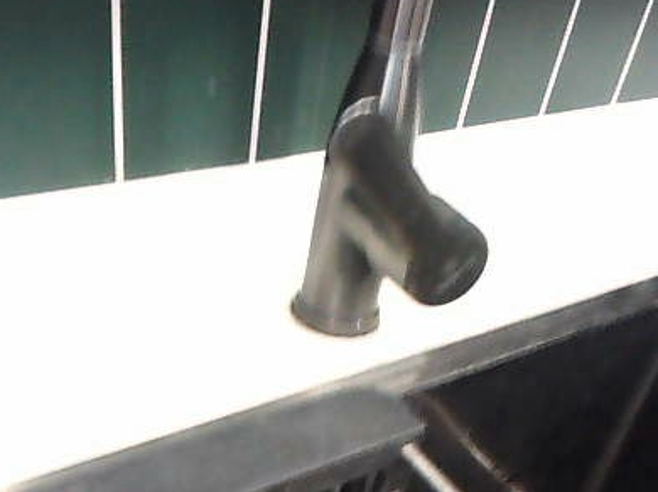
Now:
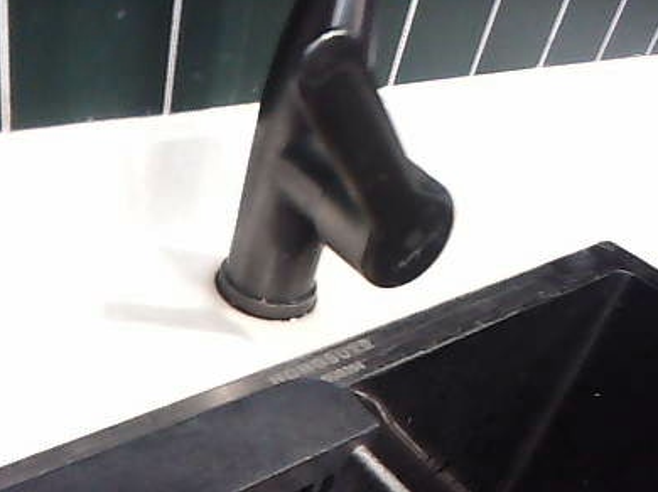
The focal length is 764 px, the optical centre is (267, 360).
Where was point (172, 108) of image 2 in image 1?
[257, 158]
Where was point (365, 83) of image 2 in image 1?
[391, 143]
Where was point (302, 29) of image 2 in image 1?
[359, 93]
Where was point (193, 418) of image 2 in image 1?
[262, 416]
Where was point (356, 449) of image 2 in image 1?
[404, 447]
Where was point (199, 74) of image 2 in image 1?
[280, 129]
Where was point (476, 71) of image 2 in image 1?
[545, 111]
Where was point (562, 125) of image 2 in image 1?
[641, 158]
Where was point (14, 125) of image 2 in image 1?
[126, 176]
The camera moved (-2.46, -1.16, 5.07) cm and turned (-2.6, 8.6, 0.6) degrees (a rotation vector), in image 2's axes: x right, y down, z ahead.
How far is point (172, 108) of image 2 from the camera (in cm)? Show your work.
In image 1: (257, 158)
Lens distortion: small
With the camera's turn undone = (257, 158) rotated by (2.6, -8.6, -0.6) degrees = (138, 118)
Parallax in x = 138 - 172 = -34 px
Pixels from centre = 138 - 267 = -129 px
Depth = (focal length · move right - pixels from centre · move ahead) / parallax = (764 · (-2.46) - (-129) · 5.07) / (-34) = (-1879.44 - (-654.03)) / (-34) = -1225.41 / (-34) = 36.0 cm
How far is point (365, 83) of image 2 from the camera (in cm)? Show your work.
In image 1: (391, 143)
Lens distortion: small
With the camera's turn undone = (391, 143) rotated by (2.6, -8.6, -0.6) degrees = (274, 107)
Parallax in x = 274 - 365 = -91 px
Pixels from centre = 274 - 267 = 7 px
Depth = (focal length · move right - pixels from centre · move ahead) / parallax = (764 · (-2.46) - 7 · 5.07) / (-91) = (-1879.44 - 35.49) / (-91) = -1914.93 / (-91) = 21.0 cm
